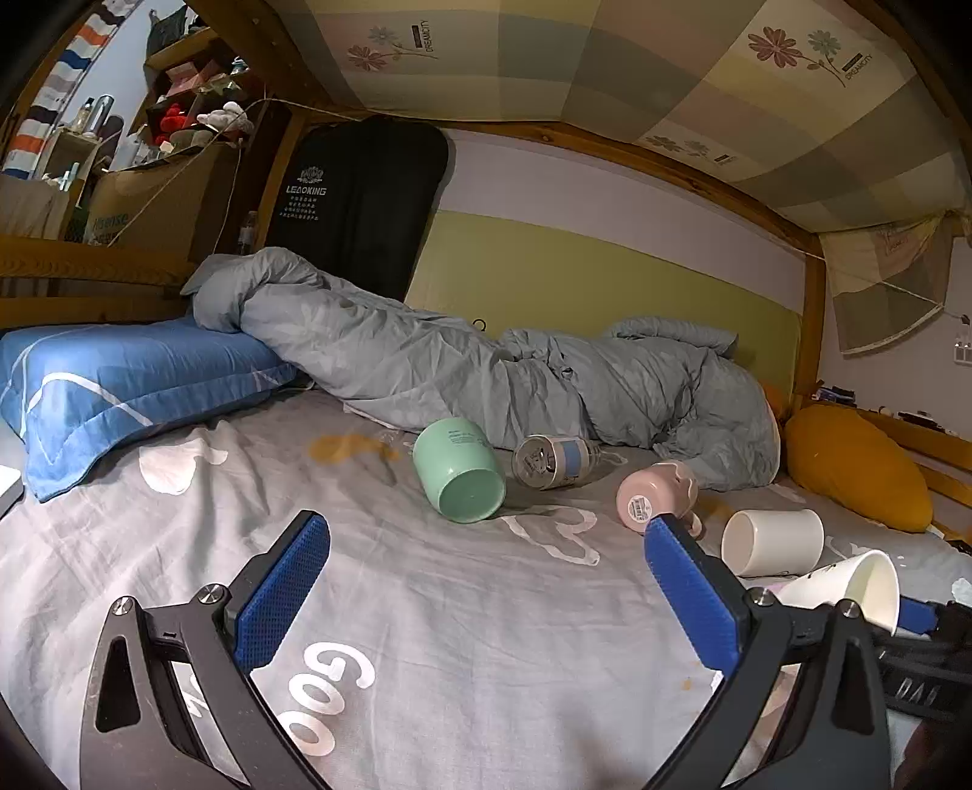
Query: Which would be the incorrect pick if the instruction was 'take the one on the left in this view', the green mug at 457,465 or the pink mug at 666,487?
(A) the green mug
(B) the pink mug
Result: B
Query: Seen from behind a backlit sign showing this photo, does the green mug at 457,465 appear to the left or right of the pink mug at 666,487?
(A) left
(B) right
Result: B
